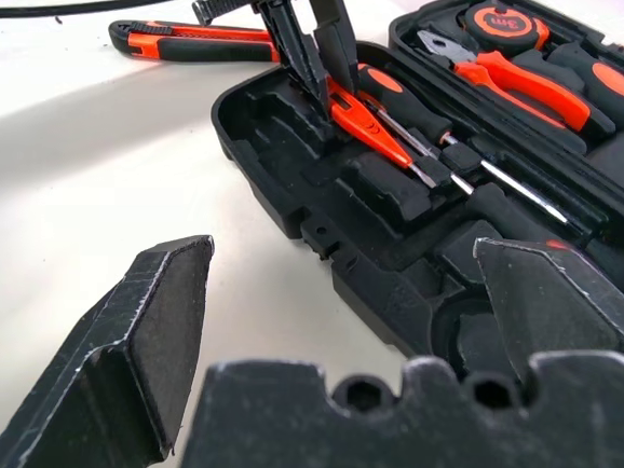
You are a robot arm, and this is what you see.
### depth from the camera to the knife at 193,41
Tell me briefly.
326 mm, roughly.

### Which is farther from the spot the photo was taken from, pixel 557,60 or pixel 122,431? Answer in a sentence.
My answer is pixel 557,60.

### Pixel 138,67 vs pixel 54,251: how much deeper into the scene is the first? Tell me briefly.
Roughly 104 mm farther from the camera.

